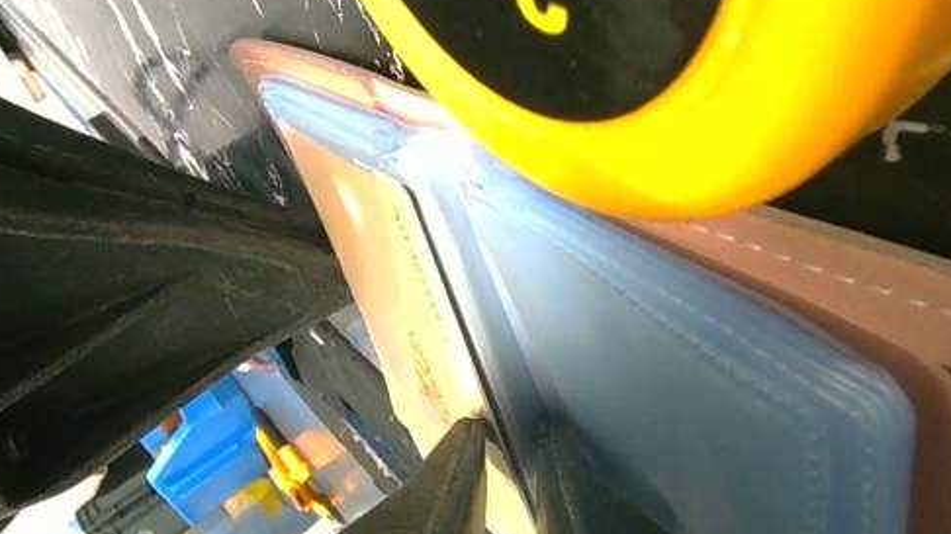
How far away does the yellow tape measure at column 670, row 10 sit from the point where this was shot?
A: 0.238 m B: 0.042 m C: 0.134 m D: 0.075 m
B
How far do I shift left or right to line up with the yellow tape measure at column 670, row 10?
0.009 m right
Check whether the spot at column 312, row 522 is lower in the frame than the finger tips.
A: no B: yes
B
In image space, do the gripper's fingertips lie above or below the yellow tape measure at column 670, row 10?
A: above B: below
B
